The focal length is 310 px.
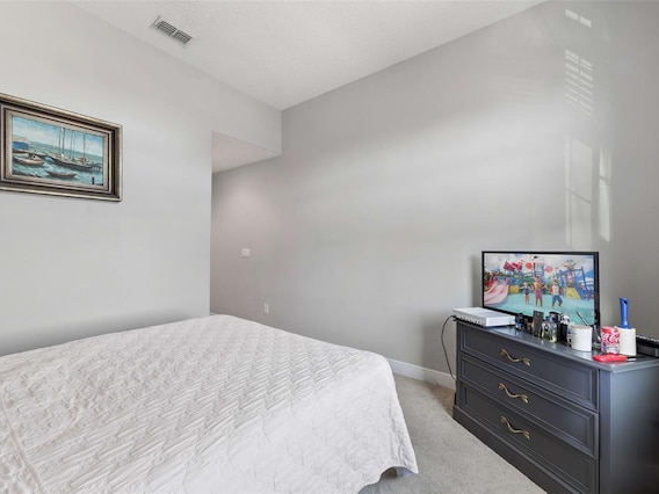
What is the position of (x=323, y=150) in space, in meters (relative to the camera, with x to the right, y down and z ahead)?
(-0.07, -1.07, 3.38)

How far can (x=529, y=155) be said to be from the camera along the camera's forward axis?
7.14ft

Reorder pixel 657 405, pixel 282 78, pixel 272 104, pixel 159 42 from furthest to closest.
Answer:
pixel 272 104 > pixel 282 78 > pixel 159 42 > pixel 657 405

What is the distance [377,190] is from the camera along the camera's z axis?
2.97m

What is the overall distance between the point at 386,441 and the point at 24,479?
4.08 ft

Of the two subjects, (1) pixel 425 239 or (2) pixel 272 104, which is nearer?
(1) pixel 425 239

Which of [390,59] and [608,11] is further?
[390,59]

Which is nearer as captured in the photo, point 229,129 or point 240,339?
point 240,339

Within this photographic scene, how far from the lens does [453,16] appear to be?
225 centimetres

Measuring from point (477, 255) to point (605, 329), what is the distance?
1.03 metres

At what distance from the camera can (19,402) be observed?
3.65ft

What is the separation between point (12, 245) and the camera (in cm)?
189

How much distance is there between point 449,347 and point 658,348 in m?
1.31

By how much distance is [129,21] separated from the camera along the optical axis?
90.1 inches

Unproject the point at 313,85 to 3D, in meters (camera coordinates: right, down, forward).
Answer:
(-0.16, -1.69, 3.19)

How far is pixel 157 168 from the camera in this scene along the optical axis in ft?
8.40

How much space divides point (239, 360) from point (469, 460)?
1.37 meters

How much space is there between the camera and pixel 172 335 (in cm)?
191

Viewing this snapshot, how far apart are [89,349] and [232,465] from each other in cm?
128

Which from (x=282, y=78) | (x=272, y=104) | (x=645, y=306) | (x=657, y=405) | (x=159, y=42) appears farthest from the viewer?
(x=272, y=104)

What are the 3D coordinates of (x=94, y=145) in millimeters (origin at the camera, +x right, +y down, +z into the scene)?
(-1698, -734, 2213)

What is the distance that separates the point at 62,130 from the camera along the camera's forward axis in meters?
2.08

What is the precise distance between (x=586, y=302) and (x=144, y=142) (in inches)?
128
